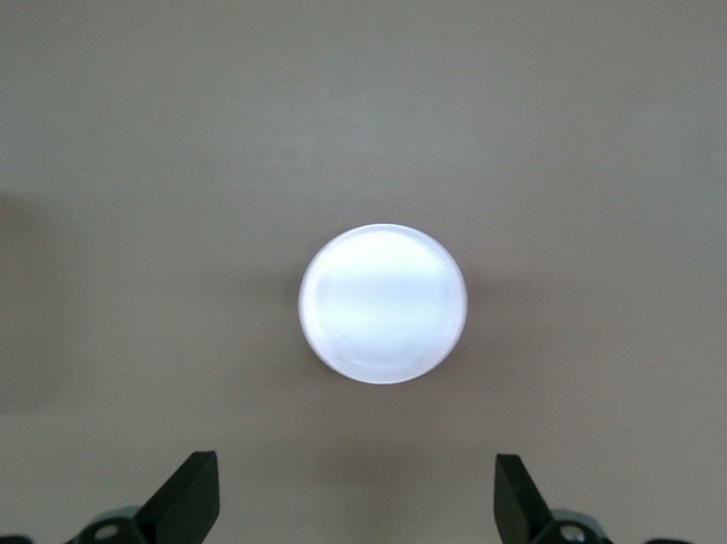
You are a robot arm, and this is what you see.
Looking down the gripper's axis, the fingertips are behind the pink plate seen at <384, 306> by 37.8 centimeters.
